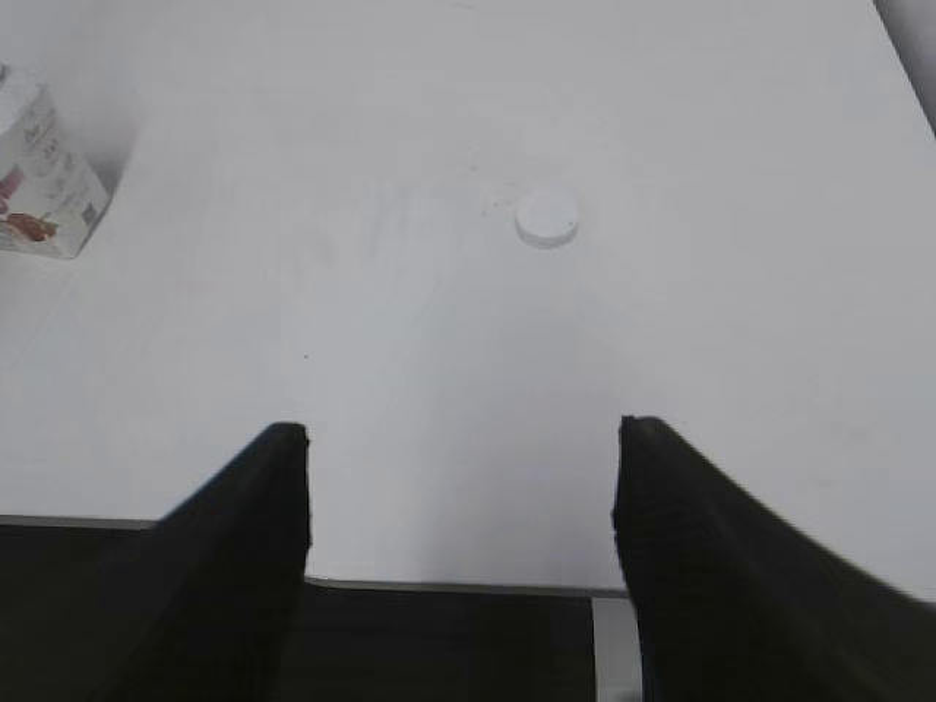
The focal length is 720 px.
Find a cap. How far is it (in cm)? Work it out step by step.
Position in the image: (549, 218)
Edge pixels: (515, 217), (578, 217)
Apparent span = 578 − 515 = 63 px
Actual span ≈ 4.0 cm
Depth = focal length × actual span ÷ apparent span = 720 × 4.0 ÷ 63 = 45.7 cm
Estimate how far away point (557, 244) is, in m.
0.45
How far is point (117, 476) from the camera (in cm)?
35.9
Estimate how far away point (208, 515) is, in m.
0.09
